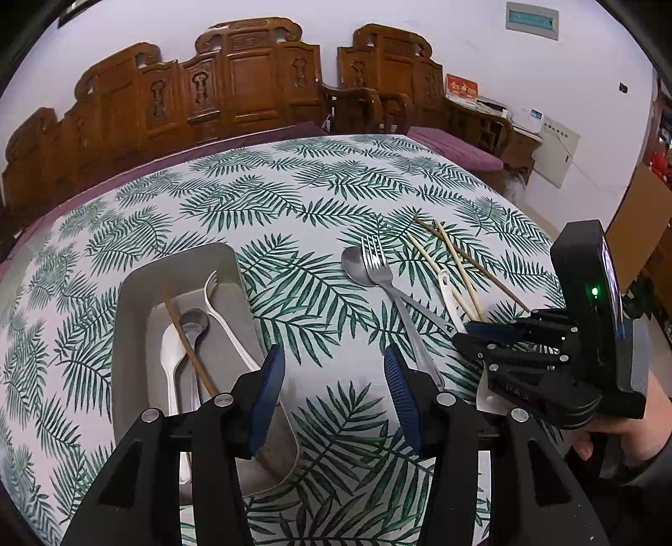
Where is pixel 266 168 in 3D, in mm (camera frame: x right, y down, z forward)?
(-139, -234, 465)

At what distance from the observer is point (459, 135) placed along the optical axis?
4.033 ft

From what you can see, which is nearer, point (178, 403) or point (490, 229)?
point (178, 403)

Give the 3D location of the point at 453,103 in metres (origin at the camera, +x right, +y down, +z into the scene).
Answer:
(0.720, -1.112, 1.163)

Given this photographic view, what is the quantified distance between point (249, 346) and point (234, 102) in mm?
1235

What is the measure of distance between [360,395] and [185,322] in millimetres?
173

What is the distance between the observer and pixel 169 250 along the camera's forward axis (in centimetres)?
29.5

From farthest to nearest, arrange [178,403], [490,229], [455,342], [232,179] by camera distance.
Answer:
[232,179] → [490,229] → [455,342] → [178,403]

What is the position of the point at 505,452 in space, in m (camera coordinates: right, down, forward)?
(0.051, 0.050, 0.053)

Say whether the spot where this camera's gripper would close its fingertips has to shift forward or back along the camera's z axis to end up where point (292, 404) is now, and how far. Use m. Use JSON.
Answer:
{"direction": "forward", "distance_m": 0.052}

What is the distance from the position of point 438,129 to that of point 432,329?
1.541m

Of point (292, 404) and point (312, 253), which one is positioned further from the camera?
point (312, 253)

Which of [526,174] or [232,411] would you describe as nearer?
[232,411]

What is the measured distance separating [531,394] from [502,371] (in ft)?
0.106

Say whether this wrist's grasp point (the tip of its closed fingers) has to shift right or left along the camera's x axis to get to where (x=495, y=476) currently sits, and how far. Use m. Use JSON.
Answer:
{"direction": "right", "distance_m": 0.049}

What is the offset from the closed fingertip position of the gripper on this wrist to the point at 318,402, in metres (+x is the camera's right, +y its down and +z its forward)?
(-0.013, 0.055, 0.055)

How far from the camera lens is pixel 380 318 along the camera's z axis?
0.242m

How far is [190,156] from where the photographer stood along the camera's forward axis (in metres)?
0.864

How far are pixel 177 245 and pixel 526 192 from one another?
2001 mm

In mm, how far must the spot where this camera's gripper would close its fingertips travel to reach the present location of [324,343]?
92

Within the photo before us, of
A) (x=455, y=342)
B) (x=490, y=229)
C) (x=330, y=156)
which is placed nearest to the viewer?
(x=455, y=342)

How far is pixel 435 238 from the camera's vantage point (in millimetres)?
332

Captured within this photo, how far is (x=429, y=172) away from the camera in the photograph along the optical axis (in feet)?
1.621

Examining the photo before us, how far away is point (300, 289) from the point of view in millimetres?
262

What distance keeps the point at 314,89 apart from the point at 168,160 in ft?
2.557

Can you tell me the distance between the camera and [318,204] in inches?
14.66

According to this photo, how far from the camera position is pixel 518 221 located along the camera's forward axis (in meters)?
0.399
